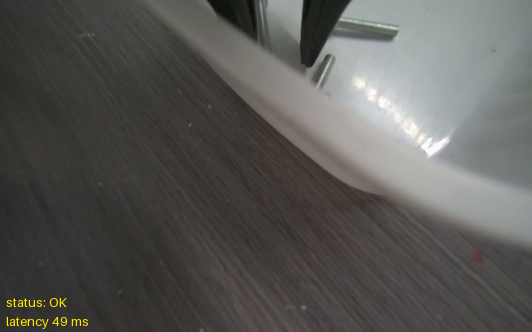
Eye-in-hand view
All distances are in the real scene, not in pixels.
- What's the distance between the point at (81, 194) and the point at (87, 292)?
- 4.6cm.
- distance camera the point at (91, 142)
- 10.7cm.
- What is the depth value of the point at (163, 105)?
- 10.5cm.
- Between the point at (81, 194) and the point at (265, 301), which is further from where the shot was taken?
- The point at (81, 194).
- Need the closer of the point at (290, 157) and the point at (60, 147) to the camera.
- The point at (290, 157).
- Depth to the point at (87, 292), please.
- 8.8cm.
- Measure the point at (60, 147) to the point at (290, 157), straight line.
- 13.6cm.
